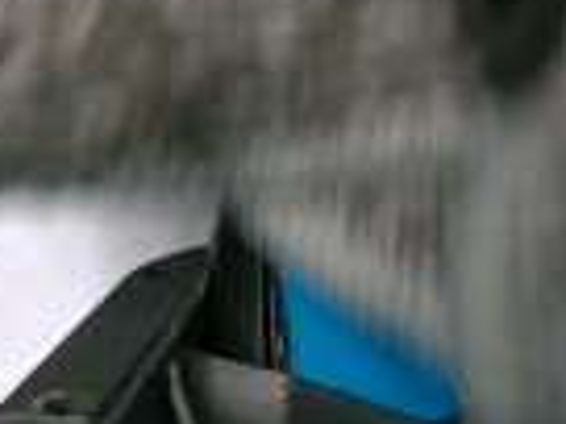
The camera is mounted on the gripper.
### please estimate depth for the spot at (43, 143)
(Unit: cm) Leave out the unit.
7.9

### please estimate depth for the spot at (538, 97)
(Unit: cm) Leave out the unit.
5.9

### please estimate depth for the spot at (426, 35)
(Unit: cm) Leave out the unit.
6.5

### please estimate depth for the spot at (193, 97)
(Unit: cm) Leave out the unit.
7.6

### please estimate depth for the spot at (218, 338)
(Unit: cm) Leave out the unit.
7.9

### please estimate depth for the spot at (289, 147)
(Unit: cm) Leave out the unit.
7.4

